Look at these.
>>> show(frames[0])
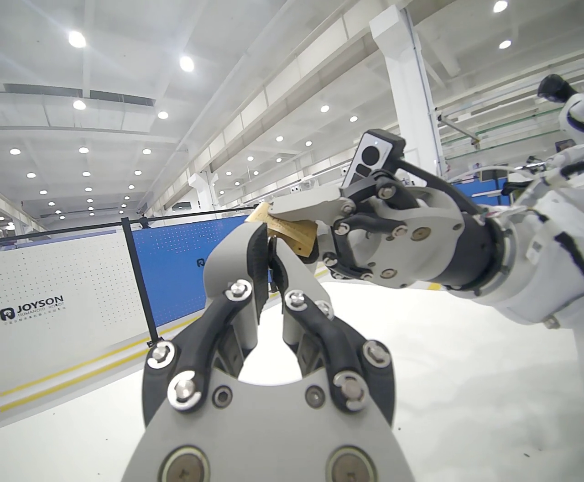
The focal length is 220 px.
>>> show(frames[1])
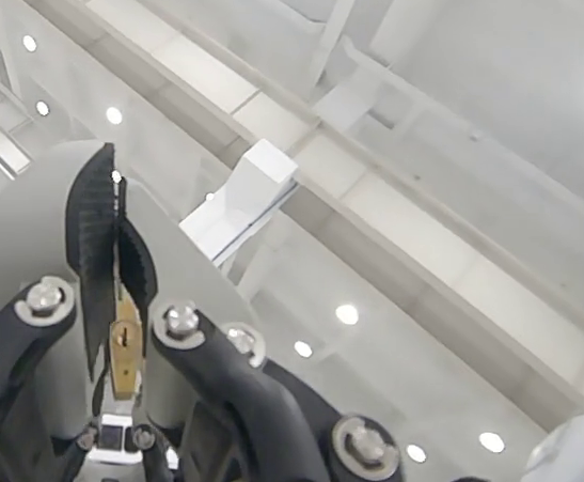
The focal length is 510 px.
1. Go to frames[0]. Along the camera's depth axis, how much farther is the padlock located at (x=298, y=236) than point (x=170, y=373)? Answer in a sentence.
How much farther the padlock located at (x=298, y=236) is than point (x=170, y=373) from the camera: 70 mm.
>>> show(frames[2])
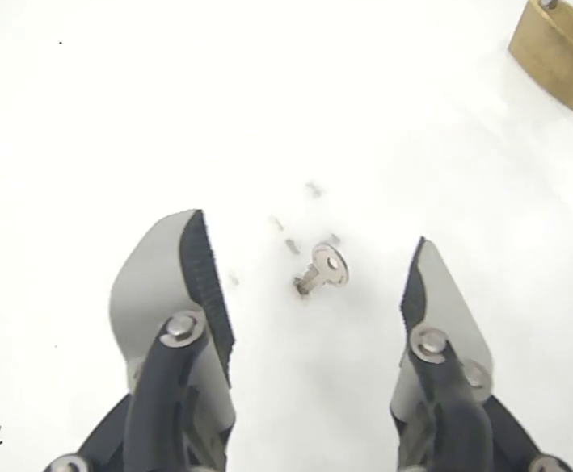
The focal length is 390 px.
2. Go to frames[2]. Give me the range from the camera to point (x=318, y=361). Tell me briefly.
From the lens, point (x=318, y=361) is about 167 mm away.
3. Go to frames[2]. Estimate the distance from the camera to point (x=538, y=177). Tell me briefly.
In camera coordinates, point (x=538, y=177) has a depth of 159 mm.
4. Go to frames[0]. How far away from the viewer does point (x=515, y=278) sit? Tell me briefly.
The range from the camera to point (x=515, y=278) is 138 mm.
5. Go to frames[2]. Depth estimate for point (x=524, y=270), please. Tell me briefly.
The distance between the lens and point (x=524, y=270) is 153 mm.
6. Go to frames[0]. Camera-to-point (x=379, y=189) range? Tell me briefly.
The range from the camera to point (x=379, y=189) is 124 mm.
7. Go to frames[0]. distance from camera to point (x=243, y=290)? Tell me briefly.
The camera sees point (x=243, y=290) at a depth of 88 mm.
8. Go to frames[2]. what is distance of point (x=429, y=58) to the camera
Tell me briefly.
Point (x=429, y=58) lies at roughly 184 mm from the camera.
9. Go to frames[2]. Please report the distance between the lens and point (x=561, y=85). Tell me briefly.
In camera coordinates, point (x=561, y=85) has a depth of 157 mm.
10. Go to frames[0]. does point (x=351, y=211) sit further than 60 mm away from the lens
Yep.
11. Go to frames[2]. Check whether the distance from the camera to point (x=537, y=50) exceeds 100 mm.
Yep.
